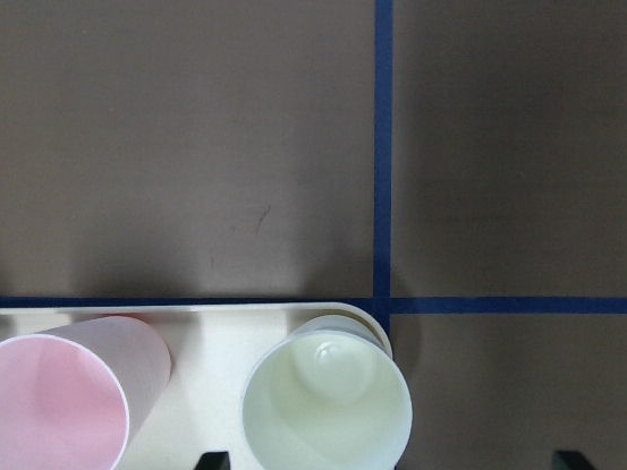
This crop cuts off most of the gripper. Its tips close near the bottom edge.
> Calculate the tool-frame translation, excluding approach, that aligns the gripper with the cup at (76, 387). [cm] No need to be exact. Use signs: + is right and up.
(-17, -2)
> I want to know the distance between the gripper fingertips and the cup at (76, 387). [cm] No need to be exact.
22
